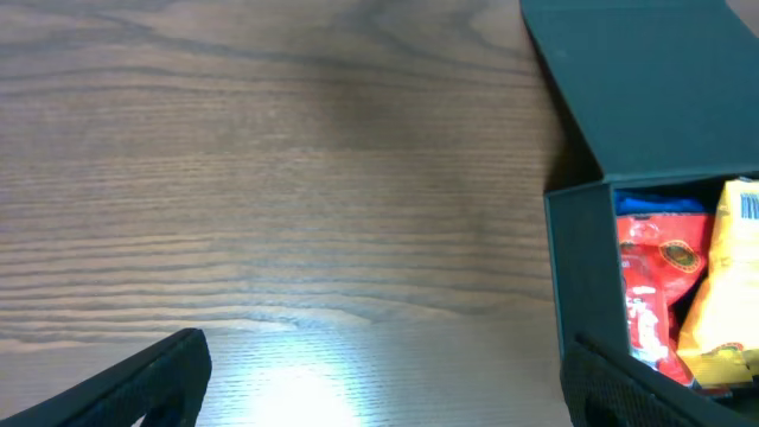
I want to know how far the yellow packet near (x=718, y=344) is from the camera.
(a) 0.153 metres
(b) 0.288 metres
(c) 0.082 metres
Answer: b
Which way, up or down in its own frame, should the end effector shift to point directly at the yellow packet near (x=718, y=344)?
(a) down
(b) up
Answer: a
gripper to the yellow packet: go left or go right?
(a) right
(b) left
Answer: a
